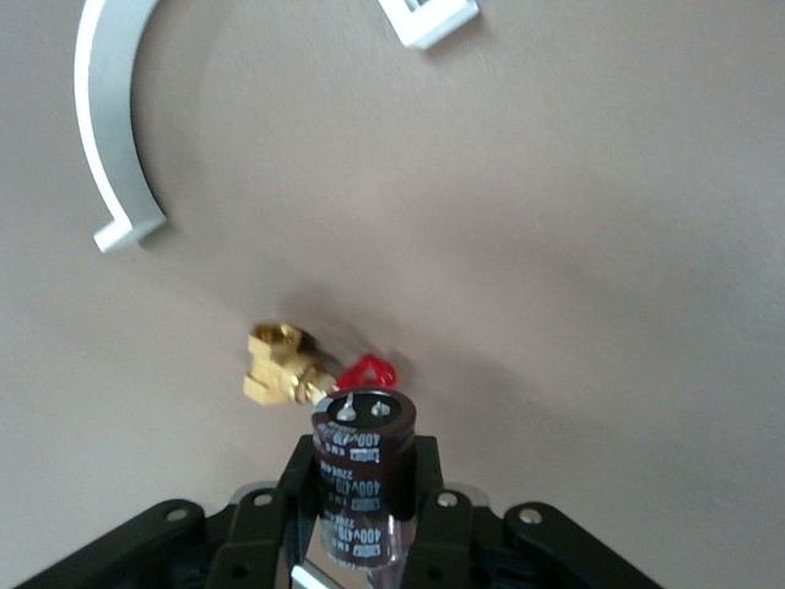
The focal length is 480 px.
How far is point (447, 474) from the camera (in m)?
0.251
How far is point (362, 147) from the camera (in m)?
0.206
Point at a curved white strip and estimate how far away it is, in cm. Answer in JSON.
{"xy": [113, 25], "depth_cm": 20.0}
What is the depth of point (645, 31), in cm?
16.9
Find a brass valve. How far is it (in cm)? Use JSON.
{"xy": [287, 373], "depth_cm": 22.3}
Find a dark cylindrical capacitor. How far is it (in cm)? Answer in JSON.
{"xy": [363, 426], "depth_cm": 13.2}
